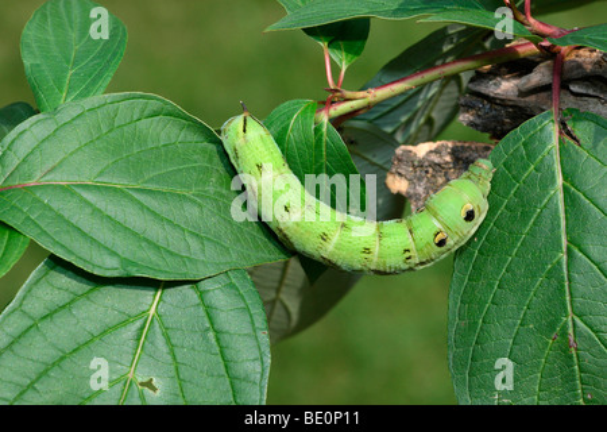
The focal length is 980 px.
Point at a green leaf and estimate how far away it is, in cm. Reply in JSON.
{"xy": [428, 97], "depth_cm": 23.1}
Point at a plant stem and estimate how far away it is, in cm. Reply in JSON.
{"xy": [418, 80], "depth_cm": 19.3}
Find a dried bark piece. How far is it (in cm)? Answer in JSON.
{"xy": [430, 168], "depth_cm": 20.7}
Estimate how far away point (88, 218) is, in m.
0.182
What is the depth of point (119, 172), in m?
0.184
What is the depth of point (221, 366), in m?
0.186
